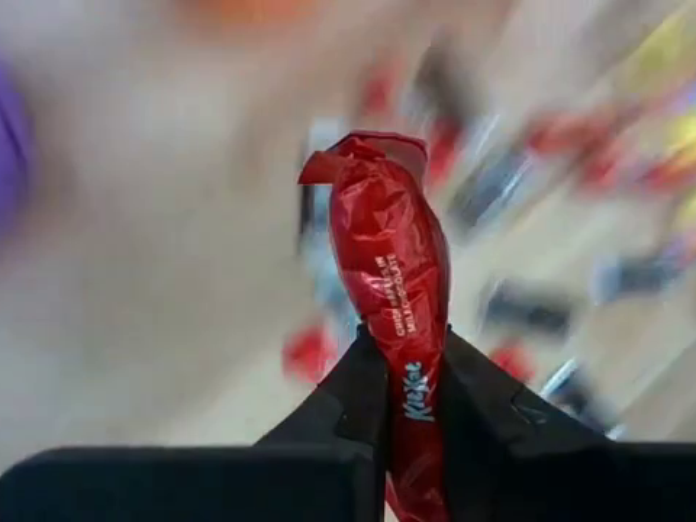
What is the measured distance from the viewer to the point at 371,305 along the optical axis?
0.279ft

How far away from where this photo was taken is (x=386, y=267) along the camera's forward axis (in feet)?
0.27

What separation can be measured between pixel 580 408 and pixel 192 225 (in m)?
0.33

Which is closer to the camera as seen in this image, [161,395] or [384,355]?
[384,355]

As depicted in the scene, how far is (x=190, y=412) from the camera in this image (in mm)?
319

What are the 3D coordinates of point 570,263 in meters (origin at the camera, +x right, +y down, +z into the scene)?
(0.179, 0.002, 0.370)

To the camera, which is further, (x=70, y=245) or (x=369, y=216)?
(x=70, y=245)

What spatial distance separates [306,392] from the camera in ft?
1.09

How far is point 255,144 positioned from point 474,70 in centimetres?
17.7

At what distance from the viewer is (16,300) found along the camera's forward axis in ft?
0.99

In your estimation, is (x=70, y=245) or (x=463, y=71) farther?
(x=463, y=71)

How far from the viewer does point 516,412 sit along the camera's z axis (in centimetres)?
6.5

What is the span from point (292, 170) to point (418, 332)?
0.27 m

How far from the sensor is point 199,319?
1.052 ft

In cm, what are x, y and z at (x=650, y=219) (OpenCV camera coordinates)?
(25.5, -3.5, 38.4)

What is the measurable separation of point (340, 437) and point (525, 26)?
39.7 centimetres

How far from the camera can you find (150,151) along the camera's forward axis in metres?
0.32

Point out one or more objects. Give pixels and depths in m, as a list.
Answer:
- red candy bar (390,248): 0.082 m
